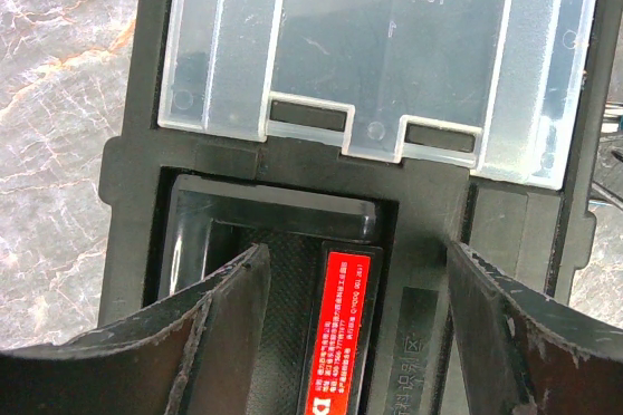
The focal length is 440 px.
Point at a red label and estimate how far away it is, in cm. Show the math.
Pixel: (346, 279)
Edge pixels: (312, 357), (353, 364)
Apparent size = √((353 - 312)² + (364 - 357)²) = 42 px
True size ≈ 1.4 cm
Depth = focal length × true size / apparent size = 440 × 1.4 / 42 = 14.7 cm
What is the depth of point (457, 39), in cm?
14.6
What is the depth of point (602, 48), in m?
0.154
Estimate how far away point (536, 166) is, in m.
0.152
